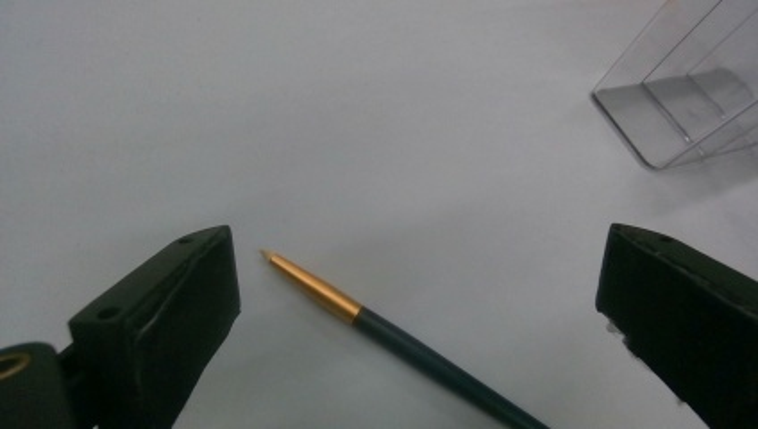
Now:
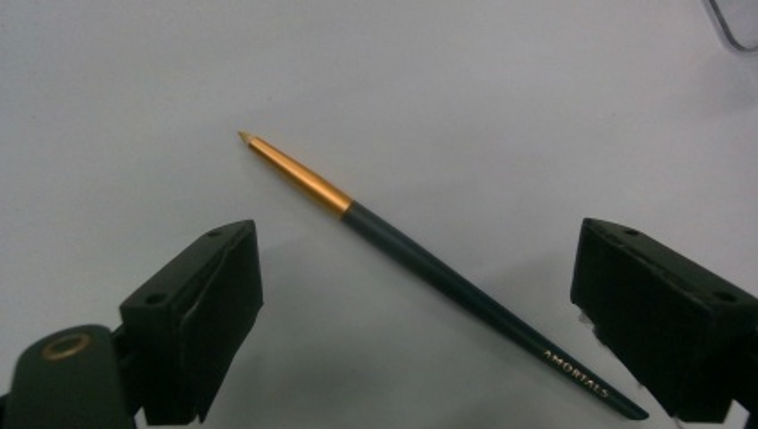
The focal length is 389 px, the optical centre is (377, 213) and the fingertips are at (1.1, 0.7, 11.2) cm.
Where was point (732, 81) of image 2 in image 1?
[654, 192]
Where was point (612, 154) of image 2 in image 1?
[576, 254]
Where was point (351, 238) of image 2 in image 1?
[362, 341]
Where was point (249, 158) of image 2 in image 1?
[269, 273]
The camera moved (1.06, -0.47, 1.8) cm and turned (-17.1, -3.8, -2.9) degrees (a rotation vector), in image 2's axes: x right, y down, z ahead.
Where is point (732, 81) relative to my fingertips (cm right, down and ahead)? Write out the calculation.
In image 1: (654, 192)
Lens distortion: small, but there's too little parallax to triangulate reliably
Depth by eye ≈ 15.2 cm
Right of the camera = (x - centre x) · depth / focal length = (732 - 377) · 15.2 / 389 = 13.9 cm
Down from the camera = (y - centre y) · depth / focal length = (81 - 213) · 15.2 / 389 = -5.2 cm
Offset = (right, down, depth) - fingertips = (13.9, -5.2, 15.2) - (1.1, 0.7, 11.2) = (12.8, -5.9, 4.0) cm
Is that point where the fingertips would close? no
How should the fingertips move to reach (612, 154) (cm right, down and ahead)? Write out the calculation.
In image 1: (576, 254)
Lens distortion: small
Without the rotation = (576, 254) rotated by (17.1, 3.8, 2.9) degrees = (613, 147)
Shift in y = 147 - 154 = -7 px, too small to triangulate
Depth by eye ≈ 13.7 cm
Right of the camera = (x - centre x) · depth / focal length = (612 - 377) · 13.7 / 389 = 8.3 cm
Down from the camera = (y - centre y) · depth / focal length = (154 - 213) · 13.7 / 389 = -2.1 cm
Offset = (right, down, depth) - fingertips = (8.3, -2.1, 13.7) - (1.1, 0.7, 11.2) = (7.2, -2.8, 2.5) cm
Is that point where the fingertips would close? no
